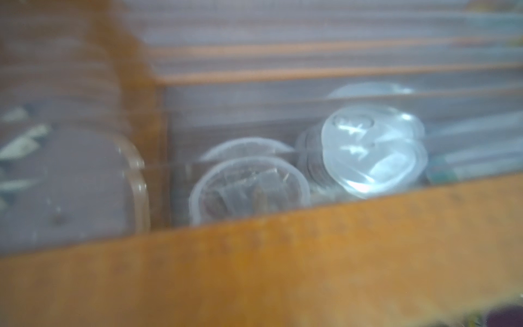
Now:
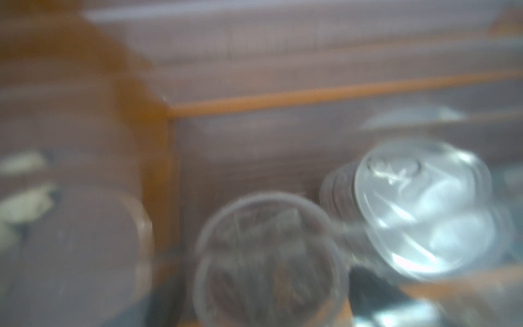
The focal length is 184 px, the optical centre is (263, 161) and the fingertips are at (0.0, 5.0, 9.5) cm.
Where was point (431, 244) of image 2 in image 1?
[371, 172]
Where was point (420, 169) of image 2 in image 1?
[372, 124]
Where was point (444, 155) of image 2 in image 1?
[392, 116]
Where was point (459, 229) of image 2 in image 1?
[392, 162]
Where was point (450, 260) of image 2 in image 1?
[383, 182]
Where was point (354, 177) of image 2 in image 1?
[321, 128]
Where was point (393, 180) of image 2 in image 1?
[352, 132]
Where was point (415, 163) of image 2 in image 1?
[369, 120]
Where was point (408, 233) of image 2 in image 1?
[356, 165]
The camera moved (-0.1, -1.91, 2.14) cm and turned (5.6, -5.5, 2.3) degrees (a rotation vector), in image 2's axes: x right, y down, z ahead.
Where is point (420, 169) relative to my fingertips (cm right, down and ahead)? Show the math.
Match in image 1: (372, 124)
Lens distortion: small, but non-square pixels can throw off triangulation
Depth by eye ≈ 10.0 cm
Right of the camera = (x − centre x) × depth ÷ focal length = (420 − 263) × 10.0 ÷ 184 = 8.5 cm
Down from the camera = (y − centre y) × depth ÷ focal length = (169 − 161) × 10.0 ÷ 184 = 0.4 cm
Offset = (right, down, depth) − fingertips = (8.5, 0.4, 10.0) − (0.0, 5.0, 9.5) = (8.5, -4.6, 0.5) cm
Between the fingers? no
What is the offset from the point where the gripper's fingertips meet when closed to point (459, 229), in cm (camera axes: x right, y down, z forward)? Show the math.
Match in image 1: (392, 162)
Lens distortion: small, but non-square pixels can throw off triangulation
Depth by eye ≈ 9.3 cm
Right of the camera ≈ 9.9 cm
Down from the camera ≈ 3.2 cm
Offset = (right, down, depth) − fingertips = (9.9, 3.2, 9.3) − (0.0, 5.0, 9.5) = (9.9, -1.8, -0.2) cm
Between the fingers? no
